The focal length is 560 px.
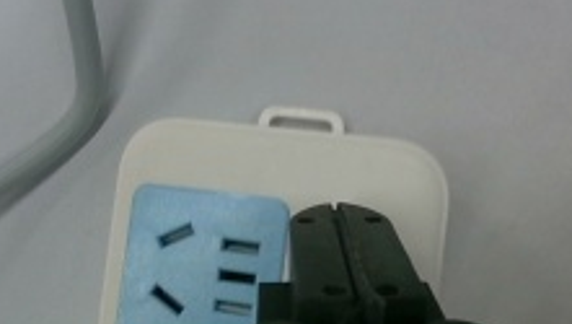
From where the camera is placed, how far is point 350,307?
2.92 inches

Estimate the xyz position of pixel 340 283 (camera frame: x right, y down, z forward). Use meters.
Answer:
(0.008, 0.017, 0.078)

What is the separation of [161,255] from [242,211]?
0.064 feet

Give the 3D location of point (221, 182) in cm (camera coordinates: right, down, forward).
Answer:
(-1.4, 0.5, 11.8)

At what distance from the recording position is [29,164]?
0.502 ft

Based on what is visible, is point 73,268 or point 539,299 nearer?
point 539,299

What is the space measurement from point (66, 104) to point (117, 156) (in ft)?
0.071

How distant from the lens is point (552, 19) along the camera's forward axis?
0.456 ft

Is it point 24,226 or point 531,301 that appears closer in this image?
point 531,301

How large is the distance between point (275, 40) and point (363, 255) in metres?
0.083

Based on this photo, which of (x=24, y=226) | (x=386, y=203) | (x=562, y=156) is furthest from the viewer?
(x=24, y=226)

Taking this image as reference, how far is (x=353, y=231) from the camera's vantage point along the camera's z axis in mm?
88

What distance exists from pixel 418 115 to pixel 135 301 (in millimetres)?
81

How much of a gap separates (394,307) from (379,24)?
0.091 metres

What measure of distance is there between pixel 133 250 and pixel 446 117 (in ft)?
0.266

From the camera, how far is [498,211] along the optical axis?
0.444 ft

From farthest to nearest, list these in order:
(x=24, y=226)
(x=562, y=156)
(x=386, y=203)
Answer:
(x=24, y=226) → (x=562, y=156) → (x=386, y=203)

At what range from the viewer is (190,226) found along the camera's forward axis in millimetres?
119

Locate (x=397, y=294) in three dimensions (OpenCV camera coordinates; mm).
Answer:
(15, 18, 74)

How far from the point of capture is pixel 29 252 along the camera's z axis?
0.509 ft

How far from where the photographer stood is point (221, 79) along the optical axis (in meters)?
0.152

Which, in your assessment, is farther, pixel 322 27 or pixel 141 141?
pixel 322 27

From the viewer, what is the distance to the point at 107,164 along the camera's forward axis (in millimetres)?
154
